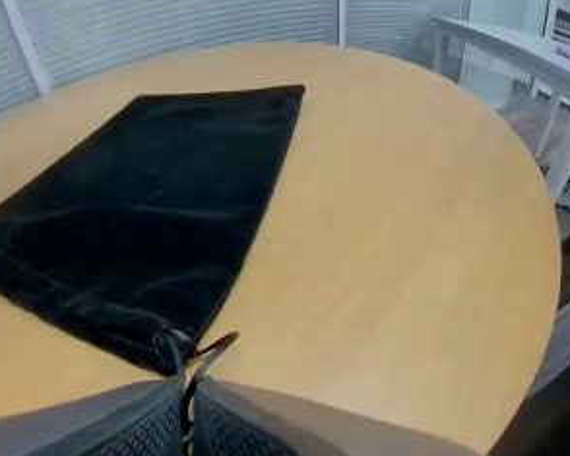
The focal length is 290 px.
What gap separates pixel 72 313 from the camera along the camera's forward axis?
0.402 ft

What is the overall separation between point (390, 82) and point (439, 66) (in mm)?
1399

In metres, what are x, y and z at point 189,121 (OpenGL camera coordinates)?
(-0.100, 0.118, -0.297)

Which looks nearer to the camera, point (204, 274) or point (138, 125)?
point (204, 274)

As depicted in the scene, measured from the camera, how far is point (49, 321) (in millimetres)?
121

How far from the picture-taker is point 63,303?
0.413 feet

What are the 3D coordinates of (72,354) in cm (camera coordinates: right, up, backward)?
(-10.1, -6.4, -11.1)

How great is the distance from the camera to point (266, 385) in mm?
113

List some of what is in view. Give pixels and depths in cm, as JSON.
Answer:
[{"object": "bag", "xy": [138, 214], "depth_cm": 18.0}]

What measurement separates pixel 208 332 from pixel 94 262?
0.278 feet

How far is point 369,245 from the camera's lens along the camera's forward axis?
17.4 cm

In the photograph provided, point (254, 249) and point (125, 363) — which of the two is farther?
point (254, 249)

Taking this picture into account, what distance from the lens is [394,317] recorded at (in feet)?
0.459

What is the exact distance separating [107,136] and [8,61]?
0.667 metres

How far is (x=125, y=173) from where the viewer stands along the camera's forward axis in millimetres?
222

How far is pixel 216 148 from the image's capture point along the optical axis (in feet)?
0.813

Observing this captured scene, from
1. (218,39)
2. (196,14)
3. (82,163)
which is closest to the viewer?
(82,163)

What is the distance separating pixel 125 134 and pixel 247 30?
82.0 centimetres
